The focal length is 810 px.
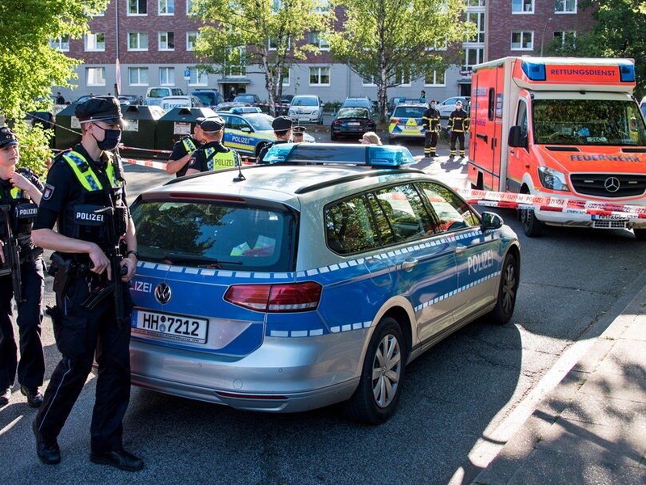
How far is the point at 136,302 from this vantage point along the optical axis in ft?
15.2

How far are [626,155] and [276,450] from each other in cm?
890

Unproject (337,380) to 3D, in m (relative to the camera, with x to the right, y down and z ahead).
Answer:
(0.08, 0.78, 4.58)

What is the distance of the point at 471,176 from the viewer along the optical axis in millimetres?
16768

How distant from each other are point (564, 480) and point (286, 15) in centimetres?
3853

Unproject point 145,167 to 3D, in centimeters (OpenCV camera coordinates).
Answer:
(-486, -205, 2208)

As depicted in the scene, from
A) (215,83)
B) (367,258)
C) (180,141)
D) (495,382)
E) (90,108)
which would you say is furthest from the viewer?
(215,83)

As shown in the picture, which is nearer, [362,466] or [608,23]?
[362,466]

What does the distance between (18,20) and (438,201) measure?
7812 millimetres

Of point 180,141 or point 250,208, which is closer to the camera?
point 250,208

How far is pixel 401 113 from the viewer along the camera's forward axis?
3290cm

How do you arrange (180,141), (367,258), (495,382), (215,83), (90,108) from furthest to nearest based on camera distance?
(215,83) > (180,141) > (495,382) > (367,258) > (90,108)

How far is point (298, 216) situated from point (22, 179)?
195cm

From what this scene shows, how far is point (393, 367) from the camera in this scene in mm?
5147

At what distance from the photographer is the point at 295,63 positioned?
5628 centimetres

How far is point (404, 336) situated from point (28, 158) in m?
8.98

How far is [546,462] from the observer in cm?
435

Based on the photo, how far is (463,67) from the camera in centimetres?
6509

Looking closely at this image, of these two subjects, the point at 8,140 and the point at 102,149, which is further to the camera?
the point at 8,140

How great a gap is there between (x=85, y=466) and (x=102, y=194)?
4.84ft

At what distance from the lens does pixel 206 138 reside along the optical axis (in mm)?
7839

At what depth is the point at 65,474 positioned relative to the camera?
422cm

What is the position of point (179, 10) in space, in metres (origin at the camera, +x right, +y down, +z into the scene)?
(-11.51, -18.64, 64.79)
